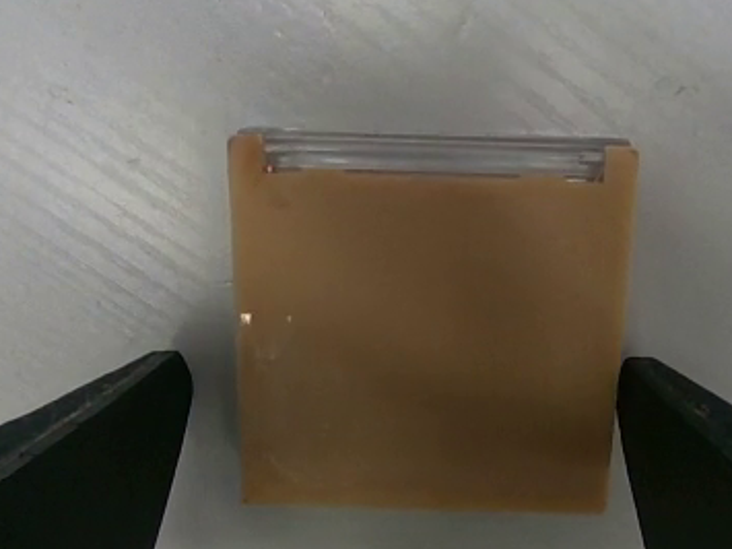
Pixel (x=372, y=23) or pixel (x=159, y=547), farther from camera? pixel (x=159, y=547)
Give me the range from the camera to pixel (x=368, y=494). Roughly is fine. approx. 15 centimetres
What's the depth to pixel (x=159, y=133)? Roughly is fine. approx. 14 centimetres
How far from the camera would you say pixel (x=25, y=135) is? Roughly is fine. approx. 14 centimetres
